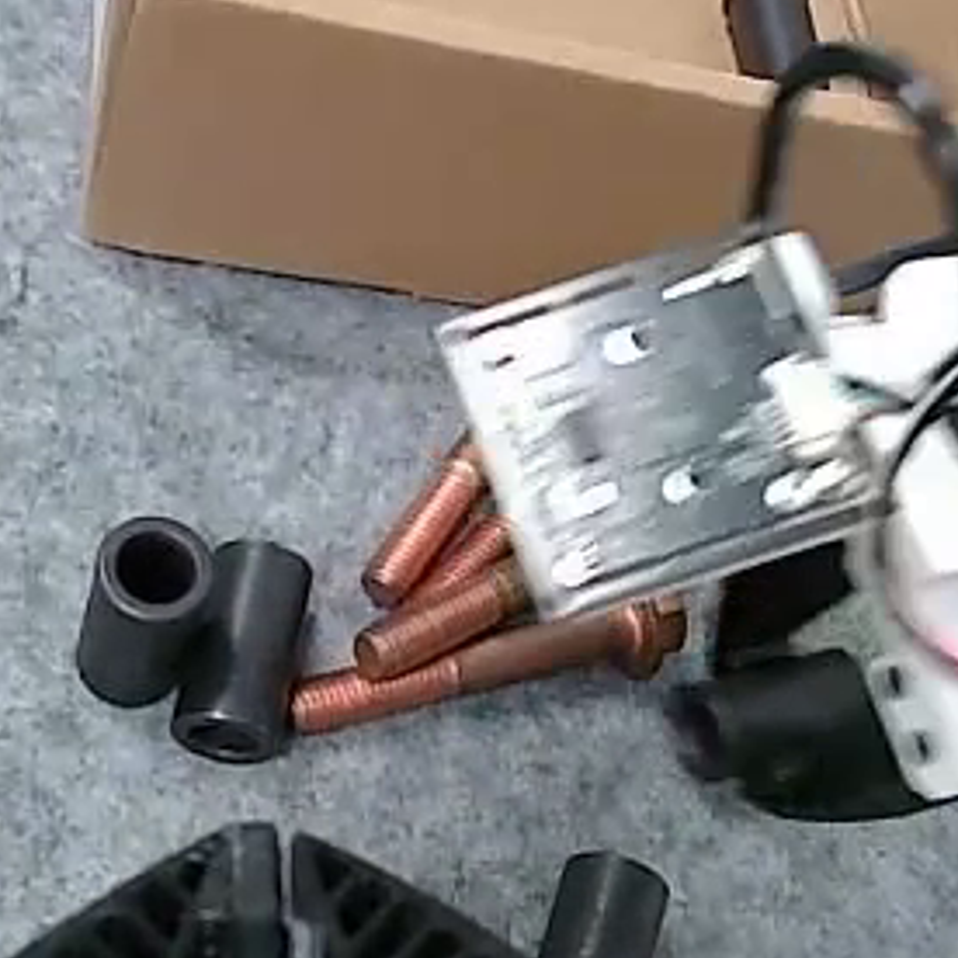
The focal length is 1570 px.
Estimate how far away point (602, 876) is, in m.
0.24
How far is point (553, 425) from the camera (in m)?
0.17
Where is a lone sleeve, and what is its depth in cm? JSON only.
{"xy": [595, 931], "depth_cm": 23.7}
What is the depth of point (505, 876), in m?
0.25
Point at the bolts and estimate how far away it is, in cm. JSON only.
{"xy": [491, 609], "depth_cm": 25.7}
